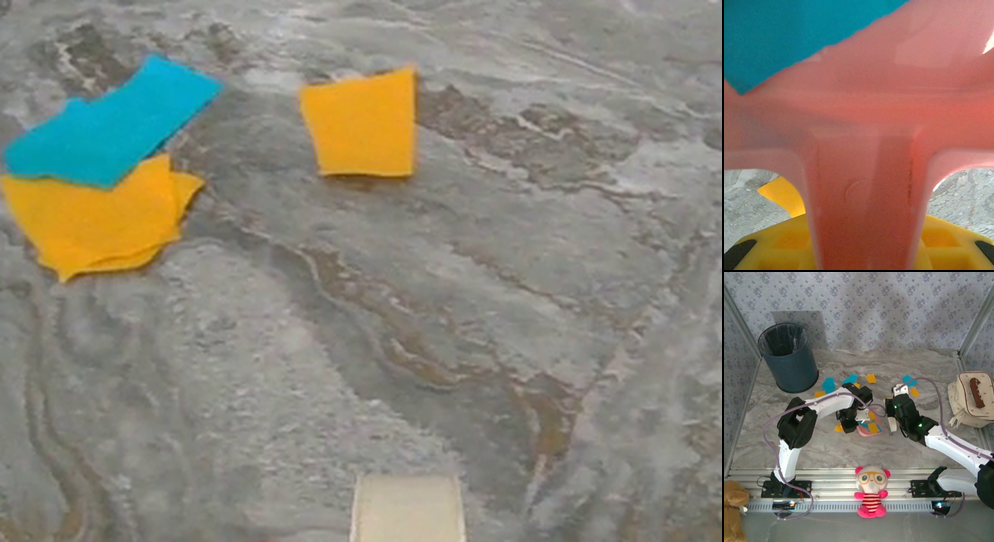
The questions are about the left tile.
<question>Let me know the depth of the spot at pixel (6,401). Tell me briefly.</question>
<answer>I'd say 0.318 m.</answer>
<question>Is the spot at pixel (197,387) set back farther from the camera than the paper scraps at pixel (357,119)? Return a boolean.</question>
<answer>False</answer>
<question>Tell me the distance from the camera to the table at pixel (574,6). Tell me briefly.</question>
<answer>It's roughly 0.409 m from the lens.</answer>
